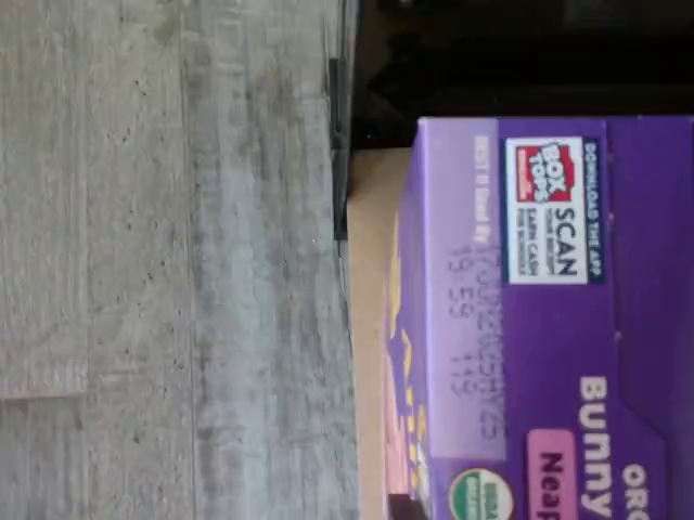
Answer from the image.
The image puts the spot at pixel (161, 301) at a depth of 0.373 m.
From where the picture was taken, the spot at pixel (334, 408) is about 0.371 m away.
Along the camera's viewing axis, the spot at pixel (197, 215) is 0.380 m out.
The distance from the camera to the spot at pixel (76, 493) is 0.358 m.
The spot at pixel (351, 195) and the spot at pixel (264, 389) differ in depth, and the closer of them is the spot at pixel (351, 195).
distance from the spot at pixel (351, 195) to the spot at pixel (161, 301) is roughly 0.136 m
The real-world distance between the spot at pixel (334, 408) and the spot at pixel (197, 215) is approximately 0.137 m.
